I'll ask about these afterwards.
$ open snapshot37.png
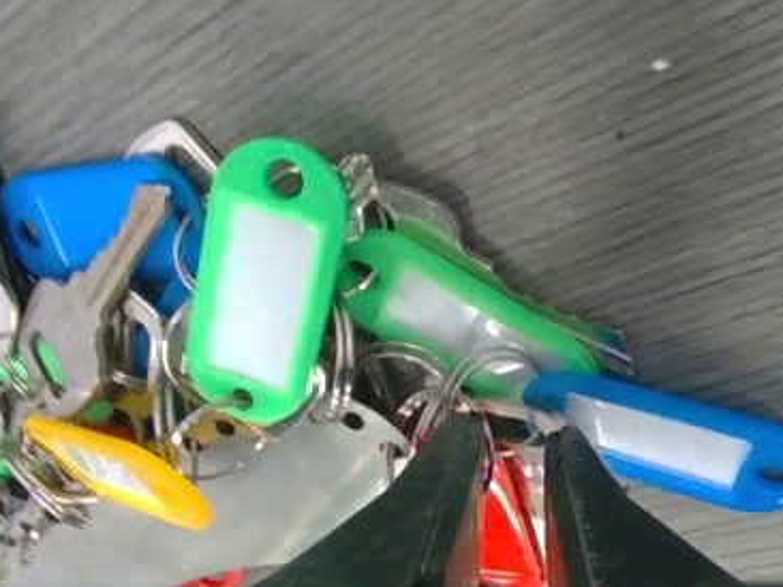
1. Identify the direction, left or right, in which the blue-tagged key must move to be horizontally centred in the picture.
left
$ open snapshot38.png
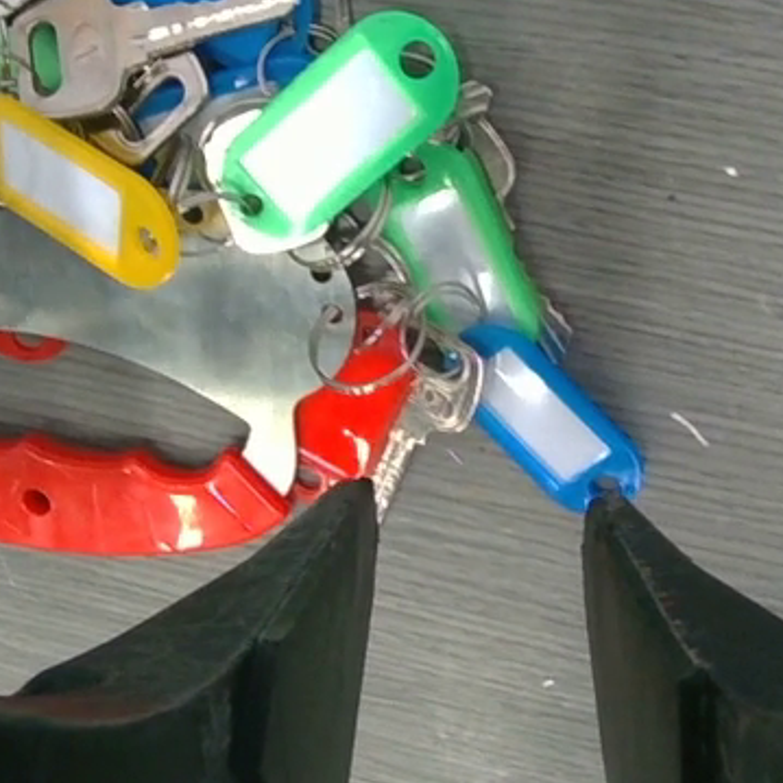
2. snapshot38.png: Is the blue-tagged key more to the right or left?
right
